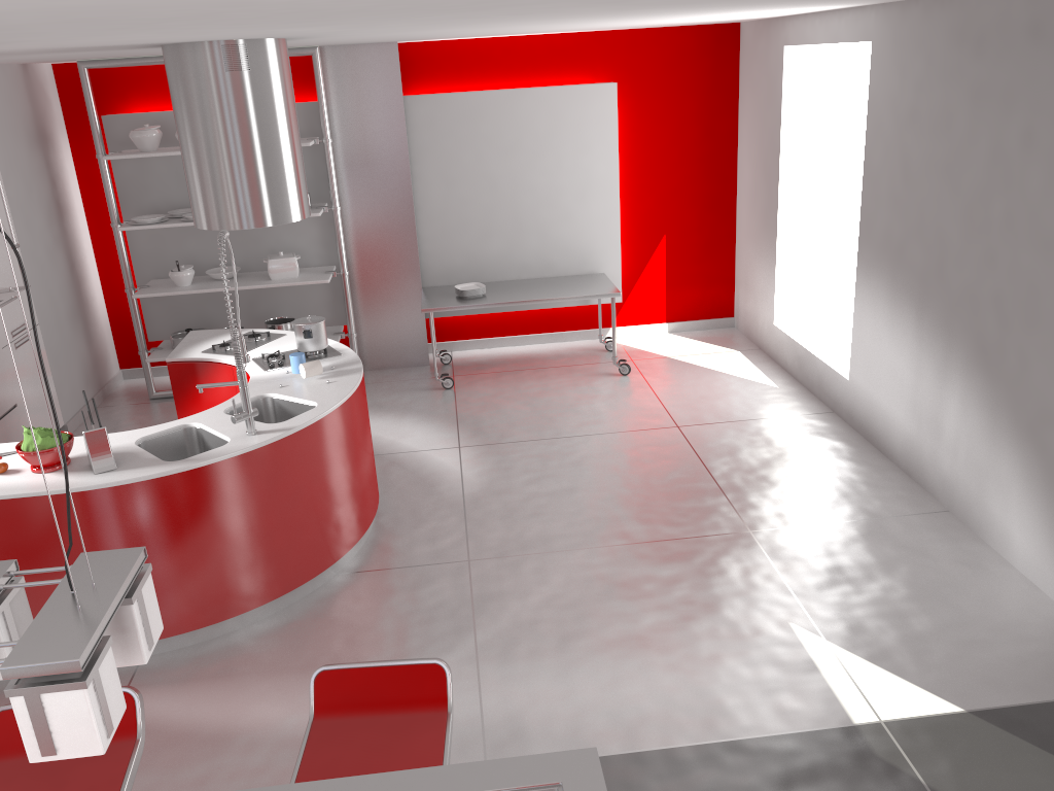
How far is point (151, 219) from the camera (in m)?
6.84
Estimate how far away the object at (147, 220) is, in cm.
687.0
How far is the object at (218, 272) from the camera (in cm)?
725.0
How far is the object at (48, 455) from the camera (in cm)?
396.9
